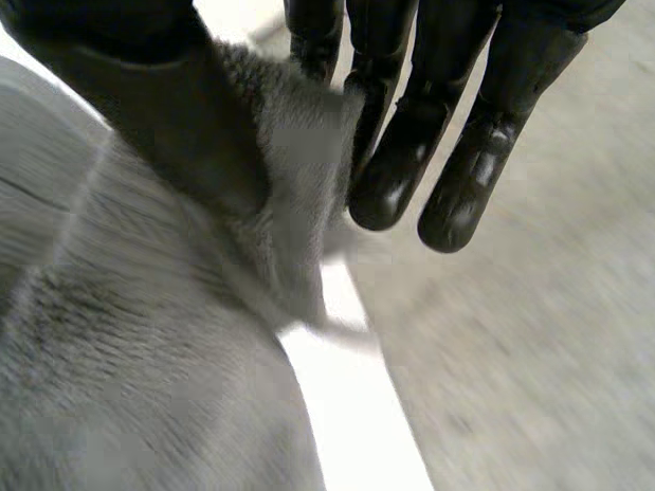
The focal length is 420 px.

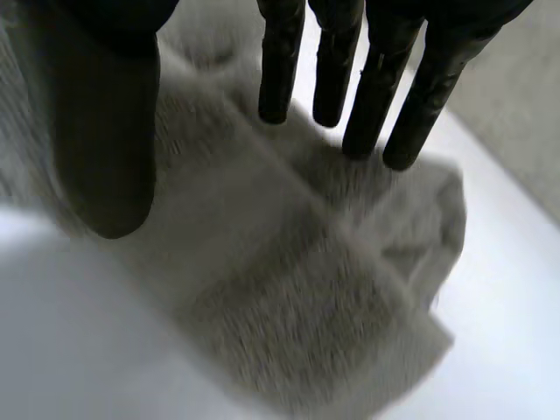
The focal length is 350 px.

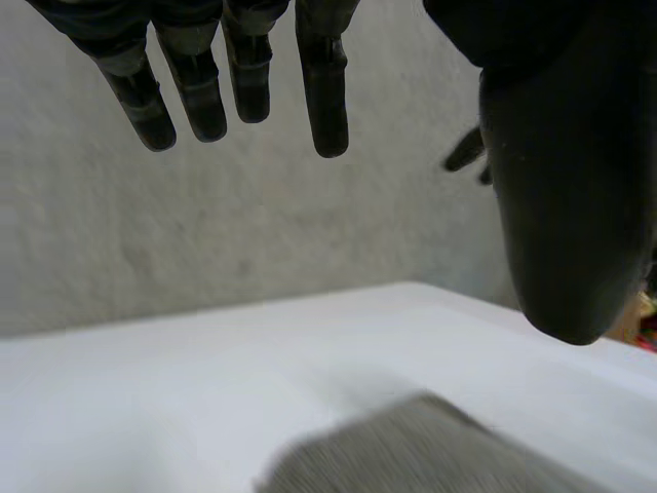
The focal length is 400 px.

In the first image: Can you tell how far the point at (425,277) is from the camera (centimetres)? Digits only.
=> 62.6
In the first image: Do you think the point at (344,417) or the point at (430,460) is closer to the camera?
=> point at (344,417)
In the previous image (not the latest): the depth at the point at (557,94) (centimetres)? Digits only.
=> 45.0
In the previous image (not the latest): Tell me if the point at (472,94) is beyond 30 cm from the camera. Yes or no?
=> yes
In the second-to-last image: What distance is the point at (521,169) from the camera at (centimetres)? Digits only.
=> 50.1
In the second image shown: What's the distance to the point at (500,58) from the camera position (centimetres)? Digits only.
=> 47.3
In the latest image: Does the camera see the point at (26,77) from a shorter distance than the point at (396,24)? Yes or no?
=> yes
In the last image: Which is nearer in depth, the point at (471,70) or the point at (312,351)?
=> point at (312,351)
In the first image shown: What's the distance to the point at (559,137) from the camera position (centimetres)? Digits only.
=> 57.8
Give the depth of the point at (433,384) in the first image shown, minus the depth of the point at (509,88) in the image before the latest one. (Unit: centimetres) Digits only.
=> 12.1
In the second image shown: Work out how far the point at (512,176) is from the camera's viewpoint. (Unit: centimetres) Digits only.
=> 51.0
